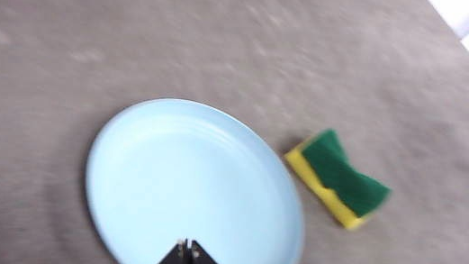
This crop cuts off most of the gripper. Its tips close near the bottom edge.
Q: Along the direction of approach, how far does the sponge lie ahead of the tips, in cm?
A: roughly 28.6 cm
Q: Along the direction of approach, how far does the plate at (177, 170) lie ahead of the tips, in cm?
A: roughly 23.9 cm
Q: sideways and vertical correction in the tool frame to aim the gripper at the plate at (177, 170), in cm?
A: 0.9 cm left and 5.9 cm down
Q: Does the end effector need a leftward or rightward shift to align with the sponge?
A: right
